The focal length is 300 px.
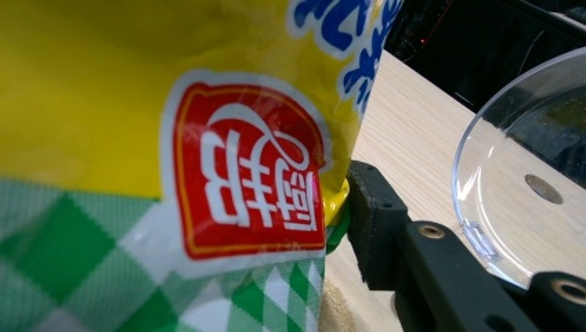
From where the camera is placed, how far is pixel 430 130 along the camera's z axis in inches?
15.88

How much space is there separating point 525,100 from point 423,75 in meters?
2.010

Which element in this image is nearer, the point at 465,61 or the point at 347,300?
the point at 347,300

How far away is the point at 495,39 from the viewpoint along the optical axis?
1.542 m

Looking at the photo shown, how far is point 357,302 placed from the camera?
7.88 inches

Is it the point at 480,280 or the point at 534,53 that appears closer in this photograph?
the point at 480,280

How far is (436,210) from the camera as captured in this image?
0.952 feet

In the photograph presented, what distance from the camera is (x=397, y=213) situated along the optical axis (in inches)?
3.11

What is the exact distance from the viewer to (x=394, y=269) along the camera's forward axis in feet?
0.269

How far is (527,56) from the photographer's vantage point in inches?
60.08

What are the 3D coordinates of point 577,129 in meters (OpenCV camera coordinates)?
(0.101, -0.013, 0.106)

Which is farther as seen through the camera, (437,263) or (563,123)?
(563,123)

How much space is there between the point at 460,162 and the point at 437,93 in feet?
1.442

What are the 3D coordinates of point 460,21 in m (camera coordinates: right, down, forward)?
(0.956, -0.819, 1.691)

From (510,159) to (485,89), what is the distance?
2.010 meters

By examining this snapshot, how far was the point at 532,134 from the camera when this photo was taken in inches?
4.52

